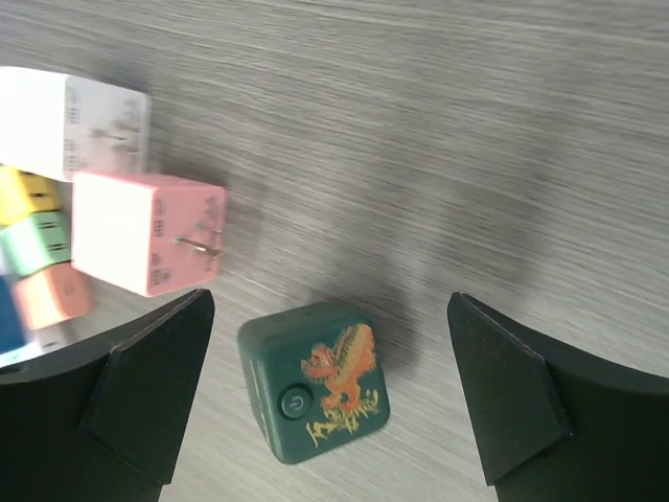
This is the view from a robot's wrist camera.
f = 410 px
Drawing a vertical line through the dark green plug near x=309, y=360, how many of the white charger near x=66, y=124 and the dark green plug lie strictly to its left in the picture: one or none?
Options: none | one
Answer: one
Which side of the dark green plug, left or right in the image, would need padding to protect it from a sideways knock against the white charger?
Options: left | right
Answer: left
Sweeping a ruler's edge top-to-bottom across the picture, which object does it meet first, the white charger or the dark green plug?
Options: the dark green plug | the white charger
Answer: the white charger
